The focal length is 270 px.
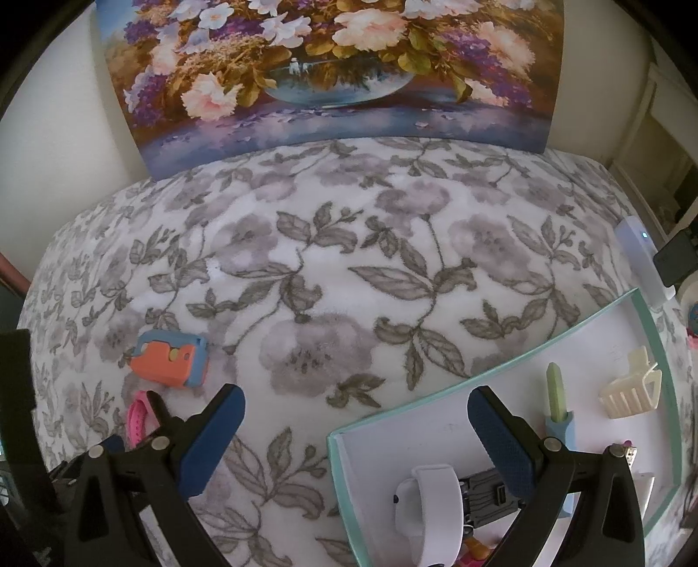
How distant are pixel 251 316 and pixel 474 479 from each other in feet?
0.593

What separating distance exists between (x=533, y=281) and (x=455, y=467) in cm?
15.5

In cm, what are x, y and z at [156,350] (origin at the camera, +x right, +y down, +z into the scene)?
(-15.0, 3.3, 16.2)

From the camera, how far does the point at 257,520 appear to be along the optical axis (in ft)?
0.415

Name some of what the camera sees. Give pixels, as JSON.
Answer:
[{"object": "box", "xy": [489, 375]}]

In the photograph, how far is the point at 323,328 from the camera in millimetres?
181

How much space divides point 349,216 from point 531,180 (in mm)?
224

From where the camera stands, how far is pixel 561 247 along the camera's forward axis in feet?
0.643

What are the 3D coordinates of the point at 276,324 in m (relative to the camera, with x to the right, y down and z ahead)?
(-0.054, 0.012, 0.185)

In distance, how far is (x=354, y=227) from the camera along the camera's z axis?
0.216 meters

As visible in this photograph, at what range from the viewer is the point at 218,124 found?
0.823 ft

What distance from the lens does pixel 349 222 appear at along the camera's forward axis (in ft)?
0.717

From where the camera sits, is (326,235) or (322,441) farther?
(326,235)

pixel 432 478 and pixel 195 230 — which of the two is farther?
pixel 195 230

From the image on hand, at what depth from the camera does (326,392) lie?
0.534ft

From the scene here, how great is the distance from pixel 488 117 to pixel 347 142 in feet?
0.596

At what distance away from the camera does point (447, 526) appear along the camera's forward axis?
8.4 centimetres

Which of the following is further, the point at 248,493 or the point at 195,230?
the point at 195,230
